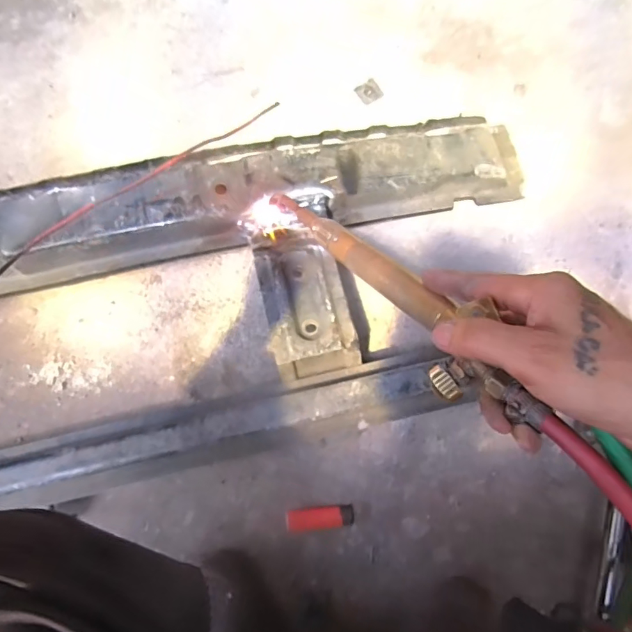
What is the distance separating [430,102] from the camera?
667 millimetres

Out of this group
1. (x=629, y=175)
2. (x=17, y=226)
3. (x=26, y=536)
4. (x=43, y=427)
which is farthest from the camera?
(x=629, y=175)

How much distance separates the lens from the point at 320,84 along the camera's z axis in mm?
669

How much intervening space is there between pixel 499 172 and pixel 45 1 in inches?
28.53

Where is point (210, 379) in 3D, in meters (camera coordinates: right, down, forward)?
(-0.135, 0.081, 0.583)

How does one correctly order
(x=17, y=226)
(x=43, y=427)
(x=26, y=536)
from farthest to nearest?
(x=43, y=427)
(x=17, y=226)
(x=26, y=536)

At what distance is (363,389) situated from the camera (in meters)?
0.489

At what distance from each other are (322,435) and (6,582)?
13.07 inches

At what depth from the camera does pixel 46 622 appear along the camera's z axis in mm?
199

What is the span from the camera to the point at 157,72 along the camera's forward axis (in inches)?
26.46

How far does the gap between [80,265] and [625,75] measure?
0.803m

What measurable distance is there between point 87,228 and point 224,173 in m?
0.165

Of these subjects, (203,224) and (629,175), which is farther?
(629,175)

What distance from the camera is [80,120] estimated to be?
0.663m

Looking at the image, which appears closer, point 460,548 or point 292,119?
point 460,548

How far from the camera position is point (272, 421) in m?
0.486

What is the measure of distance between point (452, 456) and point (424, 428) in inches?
1.90

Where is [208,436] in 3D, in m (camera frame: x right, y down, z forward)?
(-0.115, 0.128, 0.483)

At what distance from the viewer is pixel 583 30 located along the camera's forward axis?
27.12 inches

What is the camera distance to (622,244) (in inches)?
24.27

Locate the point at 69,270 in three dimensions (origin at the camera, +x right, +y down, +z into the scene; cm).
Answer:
(-29.3, -5.4, 53.9)

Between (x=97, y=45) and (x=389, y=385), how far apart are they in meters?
0.659

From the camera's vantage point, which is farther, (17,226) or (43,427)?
(43,427)
